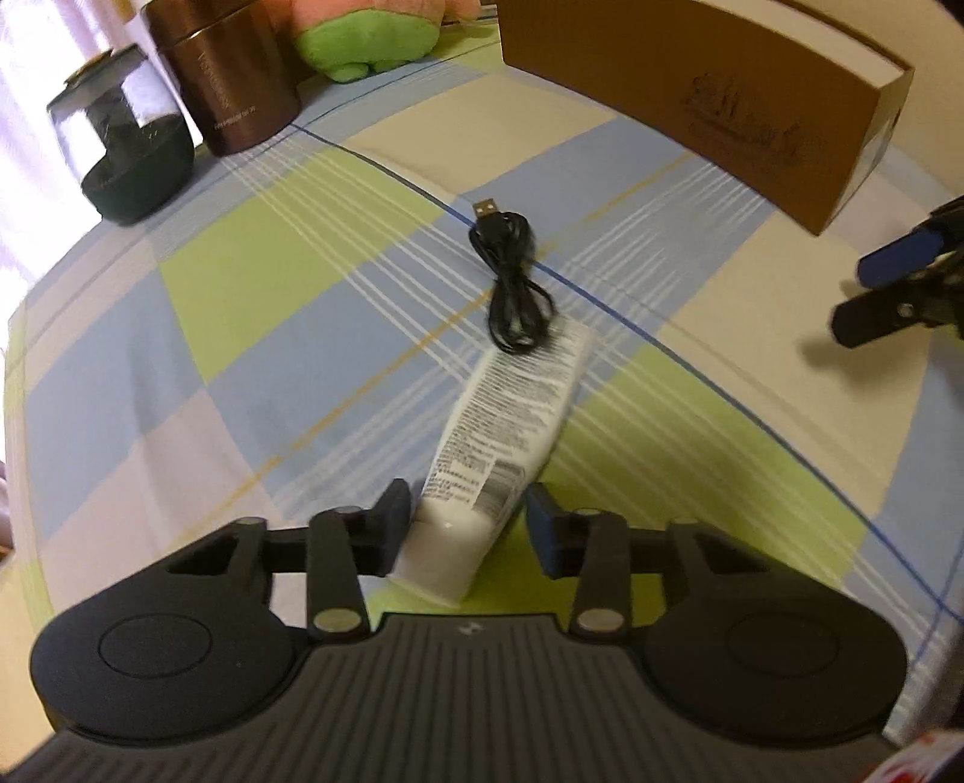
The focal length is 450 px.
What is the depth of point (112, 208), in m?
0.294
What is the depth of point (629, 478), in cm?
17.2
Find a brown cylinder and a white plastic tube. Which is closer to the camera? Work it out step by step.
Brown cylinder: at (219, 47), depth ≈ 26.6 cm
White plastic tube: at (507, 420), depth ≈ 17.0 cm
Compare the depths: 17.0 < 26.6
Answer: white plastic tube
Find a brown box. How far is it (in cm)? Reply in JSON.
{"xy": [751, 99], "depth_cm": 20.0}
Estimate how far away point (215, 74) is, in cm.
28.4
